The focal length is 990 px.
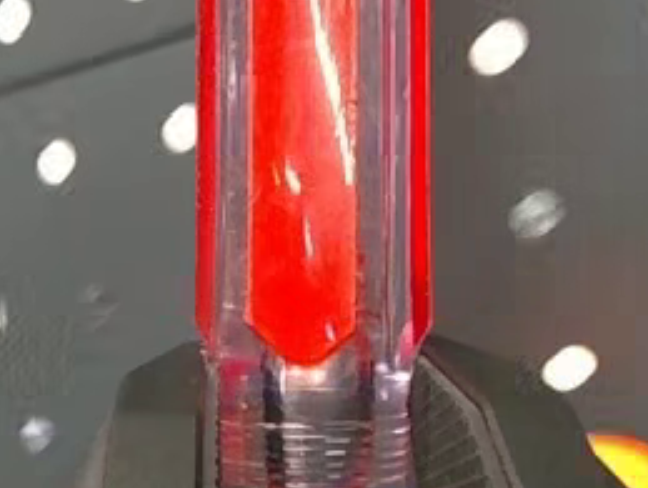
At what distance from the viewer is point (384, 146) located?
9.6cm

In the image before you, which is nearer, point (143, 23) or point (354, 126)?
point (354, 126)

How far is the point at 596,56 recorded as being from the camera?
0.452ft

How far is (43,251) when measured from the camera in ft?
0.544

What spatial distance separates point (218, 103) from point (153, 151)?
0.061 meters

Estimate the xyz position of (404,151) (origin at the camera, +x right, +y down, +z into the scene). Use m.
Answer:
(0.008, -0.009, 0.097)

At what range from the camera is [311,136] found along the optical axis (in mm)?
94

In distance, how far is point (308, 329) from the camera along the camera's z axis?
0.093m

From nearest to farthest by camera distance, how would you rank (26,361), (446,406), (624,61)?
(446,406), (624,61), (26,361)

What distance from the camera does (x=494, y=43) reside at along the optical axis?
141 mm

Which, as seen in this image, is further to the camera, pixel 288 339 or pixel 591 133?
pixel 591 133

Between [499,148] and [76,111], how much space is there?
67 millimetres

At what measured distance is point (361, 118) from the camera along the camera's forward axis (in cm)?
9.5

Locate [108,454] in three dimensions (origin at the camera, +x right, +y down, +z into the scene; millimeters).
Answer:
(-16, 16, 74)

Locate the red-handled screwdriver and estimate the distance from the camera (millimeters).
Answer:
[311,51], 94 millimeters

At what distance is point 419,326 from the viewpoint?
9.7cm

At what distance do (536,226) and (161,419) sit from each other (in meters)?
0.082

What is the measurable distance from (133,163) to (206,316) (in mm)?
66
